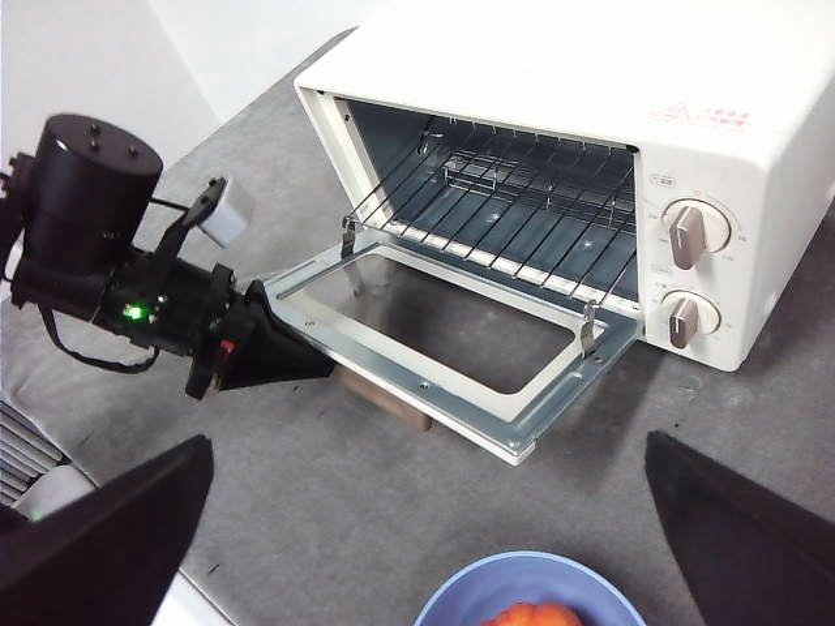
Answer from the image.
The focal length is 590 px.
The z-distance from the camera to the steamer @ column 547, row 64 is fifteen inches.
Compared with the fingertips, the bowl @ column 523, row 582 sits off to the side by two inches right.
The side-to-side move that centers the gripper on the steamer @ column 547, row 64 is three inches right.
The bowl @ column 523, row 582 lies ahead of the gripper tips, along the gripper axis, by six inches.
